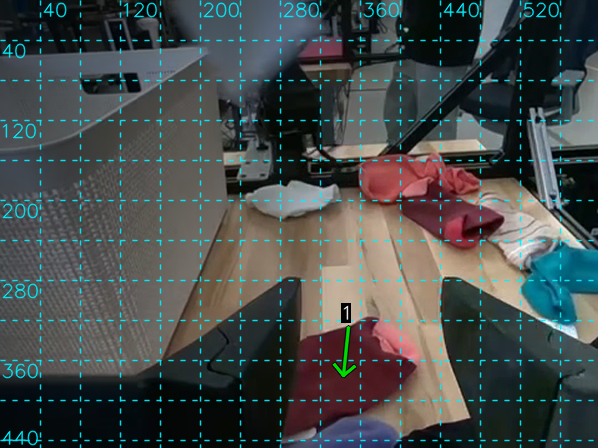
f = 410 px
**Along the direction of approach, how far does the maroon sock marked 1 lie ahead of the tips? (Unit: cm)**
about 17.0 centimetres

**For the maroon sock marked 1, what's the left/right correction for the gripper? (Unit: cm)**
left by 0.7 centimetres

